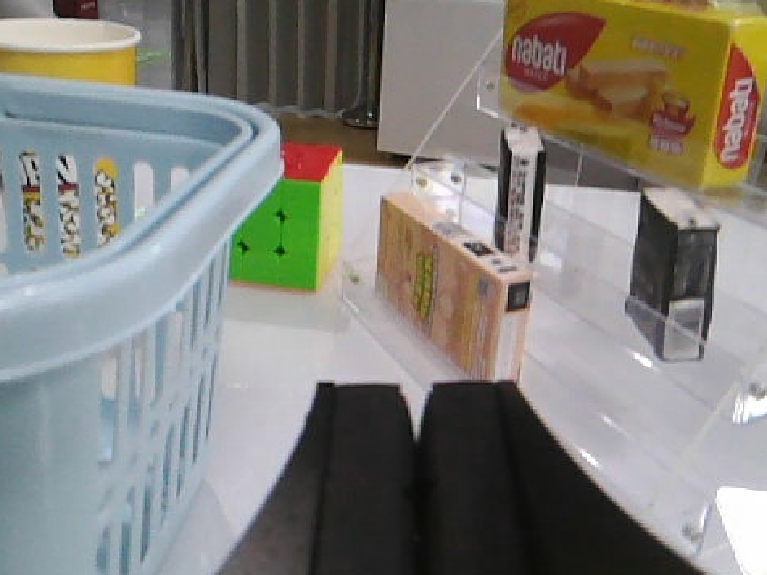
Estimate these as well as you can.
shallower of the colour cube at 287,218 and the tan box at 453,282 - the tan box
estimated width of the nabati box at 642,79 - 9.4 cm
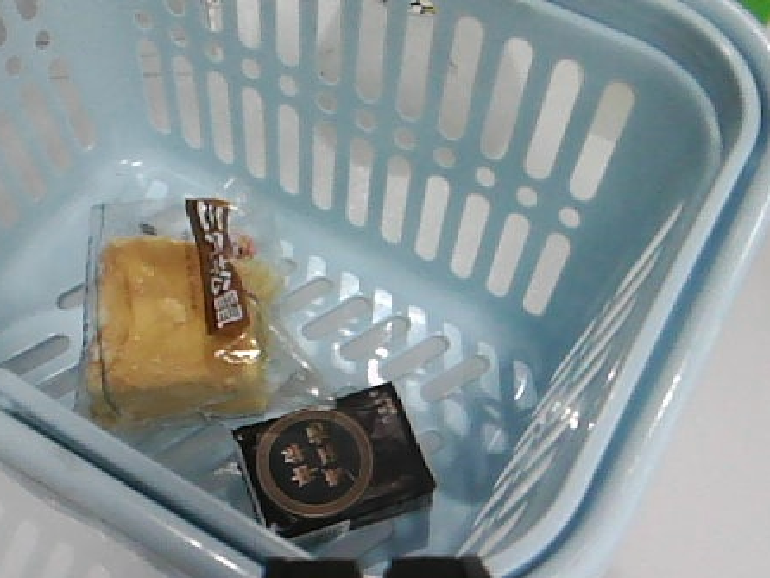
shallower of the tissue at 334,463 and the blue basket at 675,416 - the blue basket
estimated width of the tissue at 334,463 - 7.3 cm
